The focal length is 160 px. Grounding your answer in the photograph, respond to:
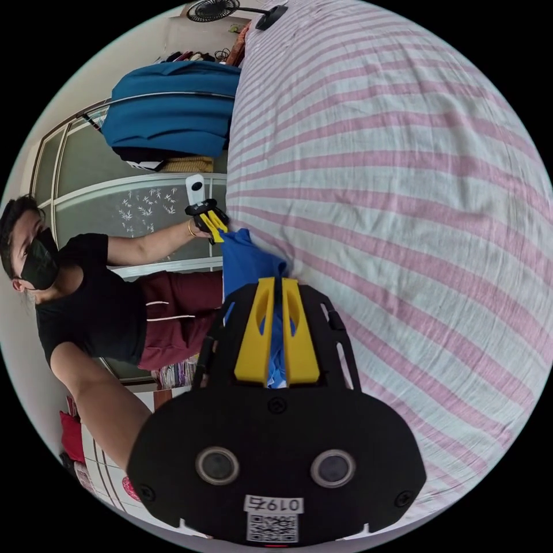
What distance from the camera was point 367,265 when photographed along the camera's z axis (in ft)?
0.554

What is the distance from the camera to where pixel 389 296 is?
14.5 cm

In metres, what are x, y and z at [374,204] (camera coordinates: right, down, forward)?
(0.109, -0.085, 0.148)

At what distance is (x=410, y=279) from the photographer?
123 millimetres

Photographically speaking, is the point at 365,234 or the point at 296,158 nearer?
the point at 365,234

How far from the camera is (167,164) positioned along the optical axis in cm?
120.2

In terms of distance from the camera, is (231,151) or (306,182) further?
(231,151)

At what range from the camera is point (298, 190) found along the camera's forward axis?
255 mm

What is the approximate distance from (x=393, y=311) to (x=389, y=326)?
17 millimetres

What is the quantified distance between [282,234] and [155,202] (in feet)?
7.929

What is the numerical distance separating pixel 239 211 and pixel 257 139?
249 millimetres

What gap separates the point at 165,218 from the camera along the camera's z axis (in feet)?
6.225

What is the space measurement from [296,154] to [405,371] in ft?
1.170

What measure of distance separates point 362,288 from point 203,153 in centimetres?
139.5

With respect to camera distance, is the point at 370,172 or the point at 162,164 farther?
the point at 162,164

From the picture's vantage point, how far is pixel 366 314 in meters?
0.172

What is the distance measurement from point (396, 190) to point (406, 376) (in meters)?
0.193

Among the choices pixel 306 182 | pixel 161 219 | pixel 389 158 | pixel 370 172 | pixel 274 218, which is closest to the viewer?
pixel 389 158

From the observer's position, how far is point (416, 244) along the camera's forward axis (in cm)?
11.4

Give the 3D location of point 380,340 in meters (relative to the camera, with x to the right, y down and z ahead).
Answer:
(0.120, 0.067, 0.155)

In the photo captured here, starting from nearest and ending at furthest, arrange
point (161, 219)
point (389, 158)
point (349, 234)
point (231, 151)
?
point (389, 158), point (349, 234), point (231, 151), point (161, 219)

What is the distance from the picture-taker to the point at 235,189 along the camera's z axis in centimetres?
55.4

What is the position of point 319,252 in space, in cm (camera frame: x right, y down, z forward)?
(6.6, -4.4, 23.5)
